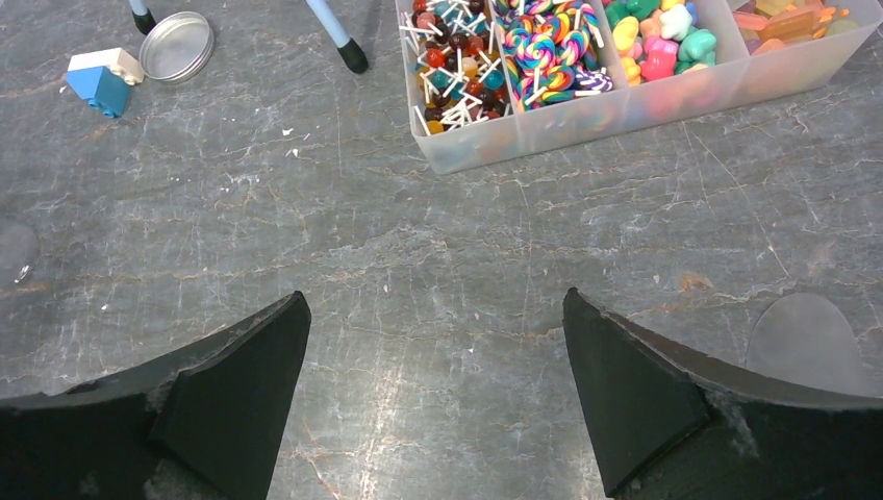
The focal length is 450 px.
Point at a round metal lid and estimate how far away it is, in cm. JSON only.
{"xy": [179, 42], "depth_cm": 47.9}
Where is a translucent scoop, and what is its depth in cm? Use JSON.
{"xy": [801, 343], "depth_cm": 26.8}
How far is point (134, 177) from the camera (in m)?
0.44
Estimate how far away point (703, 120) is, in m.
0.32
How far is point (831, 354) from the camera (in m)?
0.26
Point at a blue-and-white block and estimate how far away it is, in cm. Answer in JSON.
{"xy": [99, 88], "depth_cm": 44.8}
